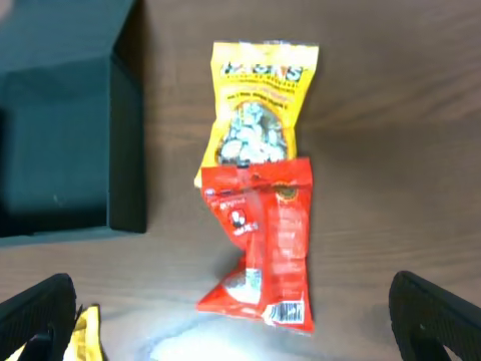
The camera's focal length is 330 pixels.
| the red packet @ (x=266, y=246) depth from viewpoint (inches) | 11.5 |
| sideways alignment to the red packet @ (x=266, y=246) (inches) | right by 1.3 |
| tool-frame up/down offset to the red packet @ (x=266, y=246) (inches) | down by 4.1 |
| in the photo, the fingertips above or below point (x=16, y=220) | below |
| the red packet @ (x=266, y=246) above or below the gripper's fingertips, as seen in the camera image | above |
